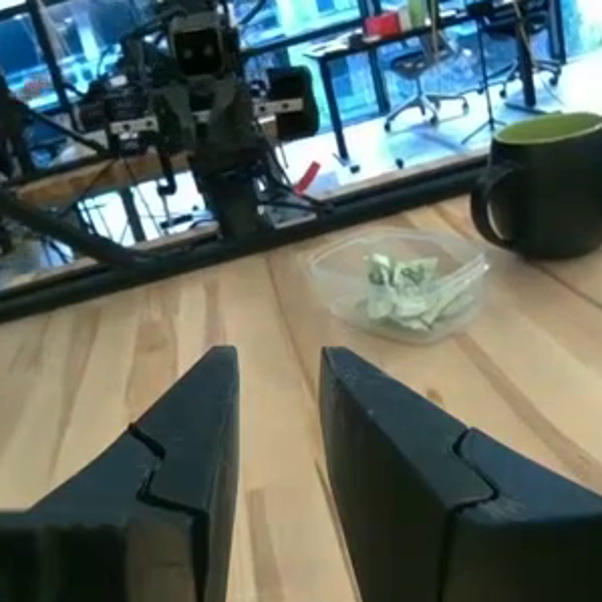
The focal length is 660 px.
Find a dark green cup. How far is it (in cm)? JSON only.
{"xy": [556, 182], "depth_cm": 50.3}
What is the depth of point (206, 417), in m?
0.078
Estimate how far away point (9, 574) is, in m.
0.034
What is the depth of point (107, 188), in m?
1.784
